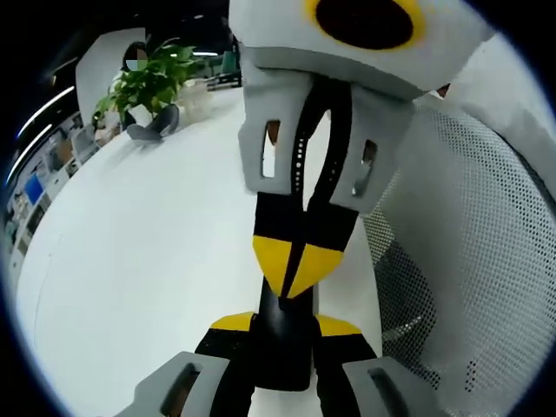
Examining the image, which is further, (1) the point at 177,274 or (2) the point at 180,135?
(2) the point at 180,135

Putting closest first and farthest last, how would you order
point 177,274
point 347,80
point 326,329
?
point 347,80, point 326,329, point 177,274

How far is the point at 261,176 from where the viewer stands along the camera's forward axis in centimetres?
9.1

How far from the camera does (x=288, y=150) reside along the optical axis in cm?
8.4

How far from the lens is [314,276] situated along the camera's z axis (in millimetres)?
112

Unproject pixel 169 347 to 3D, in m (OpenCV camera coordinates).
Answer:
(-0.095, 0.102, 0.100)

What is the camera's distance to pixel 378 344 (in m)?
0.11

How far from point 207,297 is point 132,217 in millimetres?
178

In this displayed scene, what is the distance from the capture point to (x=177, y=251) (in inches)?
6.42

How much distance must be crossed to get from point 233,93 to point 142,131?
0.77 m

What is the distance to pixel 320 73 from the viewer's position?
6.2cm

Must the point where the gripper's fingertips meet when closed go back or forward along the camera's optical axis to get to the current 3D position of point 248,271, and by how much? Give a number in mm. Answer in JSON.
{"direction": "forward", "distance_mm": 29}

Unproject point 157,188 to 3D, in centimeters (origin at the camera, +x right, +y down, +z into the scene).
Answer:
(-20.4, -5.2, 23.4)

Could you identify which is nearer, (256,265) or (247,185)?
(247,185)

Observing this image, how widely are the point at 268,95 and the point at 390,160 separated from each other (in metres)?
0.07

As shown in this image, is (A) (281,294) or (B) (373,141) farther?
(A) (281,294)

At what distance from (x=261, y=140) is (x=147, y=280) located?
170mm

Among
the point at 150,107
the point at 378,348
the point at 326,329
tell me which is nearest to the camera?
the point at 326,329

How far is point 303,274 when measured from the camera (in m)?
0.11

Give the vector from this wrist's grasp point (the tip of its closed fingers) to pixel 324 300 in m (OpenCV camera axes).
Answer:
(0.033, 0.012, 0.013)

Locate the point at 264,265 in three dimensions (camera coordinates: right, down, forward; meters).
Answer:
(-0.014, 0.027, 0.111)

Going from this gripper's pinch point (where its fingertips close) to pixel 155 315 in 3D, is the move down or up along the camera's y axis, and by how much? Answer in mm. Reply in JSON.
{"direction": "down", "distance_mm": 33}

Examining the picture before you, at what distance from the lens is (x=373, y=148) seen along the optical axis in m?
0.08

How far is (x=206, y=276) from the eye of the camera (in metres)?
0.15

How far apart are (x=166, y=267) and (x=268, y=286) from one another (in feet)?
0.35

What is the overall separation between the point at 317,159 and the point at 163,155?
0.32m

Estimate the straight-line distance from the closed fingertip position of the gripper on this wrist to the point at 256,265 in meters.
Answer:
0.04
